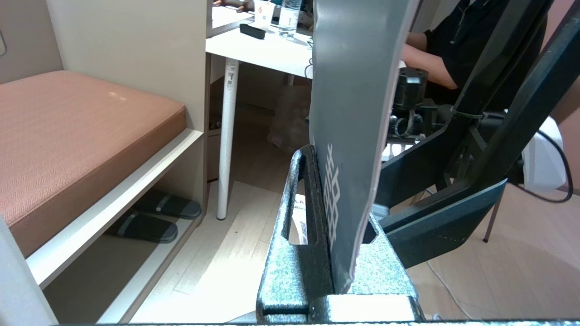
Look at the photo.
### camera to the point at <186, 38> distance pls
Approx. 81.5 centimeters

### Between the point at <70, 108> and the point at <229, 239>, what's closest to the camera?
The point at <70, 108>

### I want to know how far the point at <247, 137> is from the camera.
Approx. 177.0 centimeters

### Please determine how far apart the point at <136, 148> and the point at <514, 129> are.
Approx. 75.8 centimeters

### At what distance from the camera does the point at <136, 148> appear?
Approx. 72.5 centimeters

